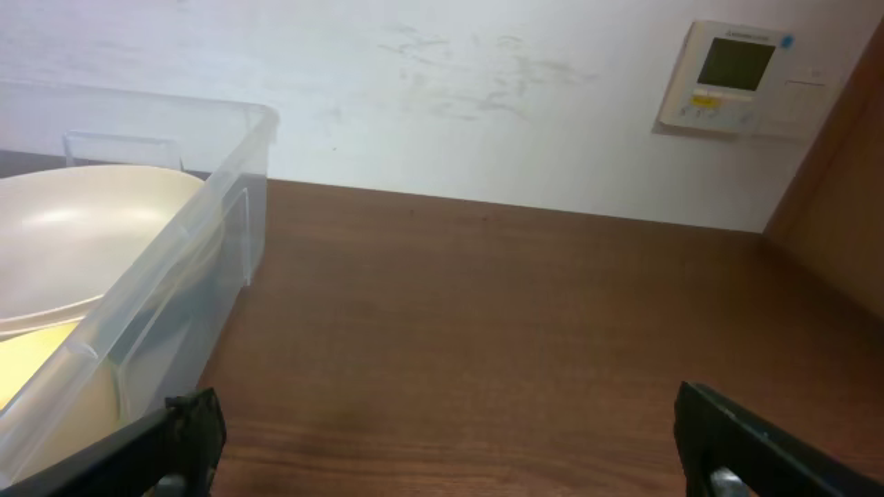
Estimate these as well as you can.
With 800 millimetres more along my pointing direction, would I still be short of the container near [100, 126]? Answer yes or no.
no
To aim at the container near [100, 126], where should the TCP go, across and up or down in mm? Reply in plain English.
Approximately 300 millimetres left and 6 millimetres up.
